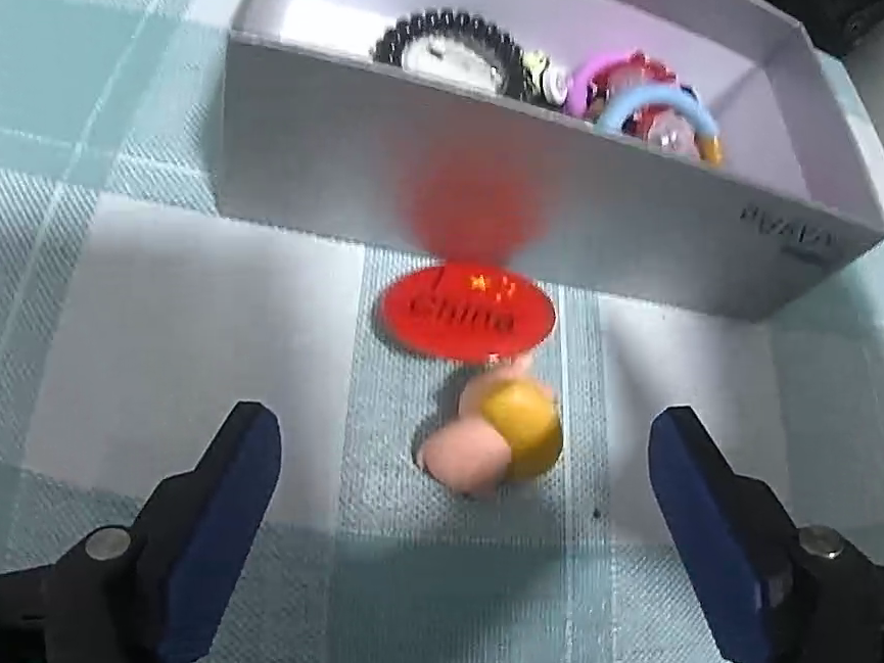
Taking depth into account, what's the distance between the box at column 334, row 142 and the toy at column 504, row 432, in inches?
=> 2.8 inches or so.
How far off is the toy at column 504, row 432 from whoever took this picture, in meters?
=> Roughly 0.133 meters from the viewpoint.
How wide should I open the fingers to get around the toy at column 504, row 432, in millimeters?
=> The toy at column 504, row 432: about 24 millimeters.
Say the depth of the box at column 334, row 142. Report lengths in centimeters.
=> It's about 13.1 centimeters away.
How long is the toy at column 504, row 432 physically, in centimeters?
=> 3.4 centimeters, roughly.
